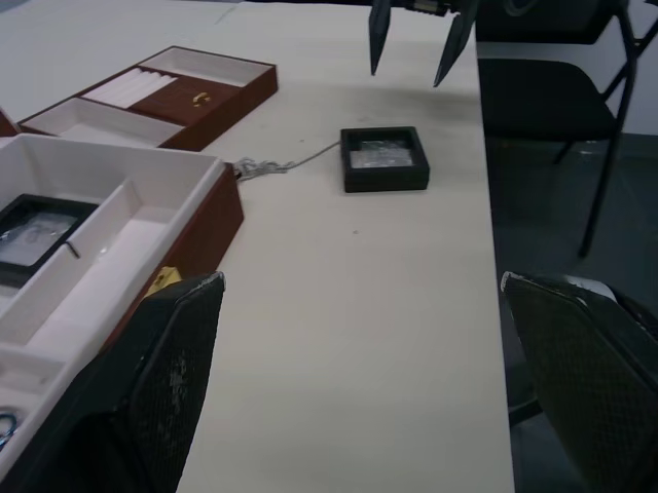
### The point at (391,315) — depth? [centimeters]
24.7 cm

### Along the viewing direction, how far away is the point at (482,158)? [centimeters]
35.9 cm

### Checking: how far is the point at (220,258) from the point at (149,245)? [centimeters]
5.7 cm

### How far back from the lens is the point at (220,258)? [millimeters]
279 mm

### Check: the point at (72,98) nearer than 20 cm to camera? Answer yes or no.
No

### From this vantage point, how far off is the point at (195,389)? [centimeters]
7.9 cm

